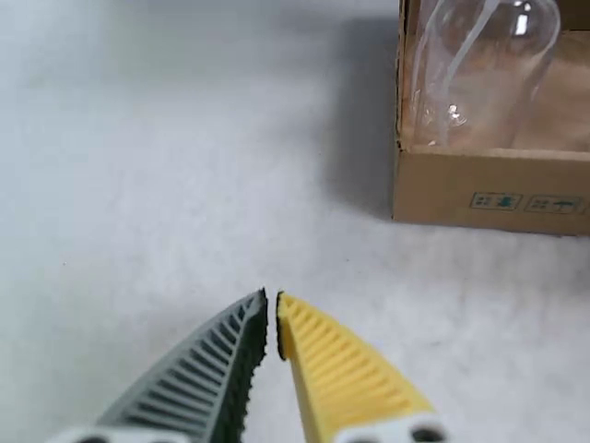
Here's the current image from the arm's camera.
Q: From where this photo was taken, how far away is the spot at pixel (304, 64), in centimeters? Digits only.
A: 27.9
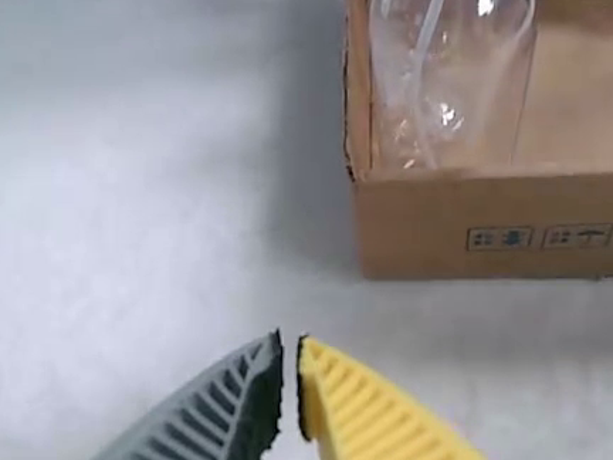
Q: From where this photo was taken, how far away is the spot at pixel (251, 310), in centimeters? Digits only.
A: 23.3
